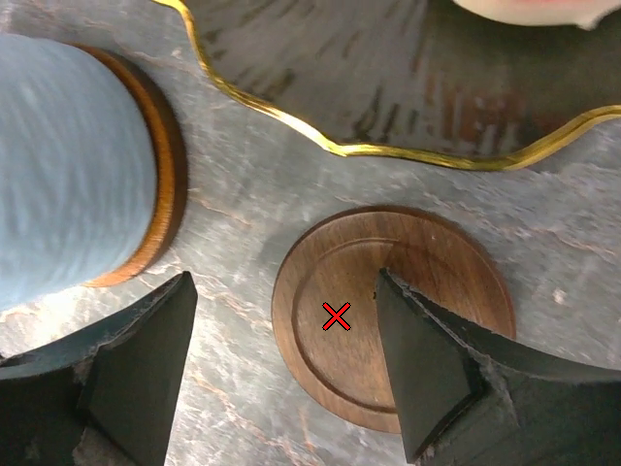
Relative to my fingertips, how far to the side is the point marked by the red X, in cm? 2.0cm to the right.
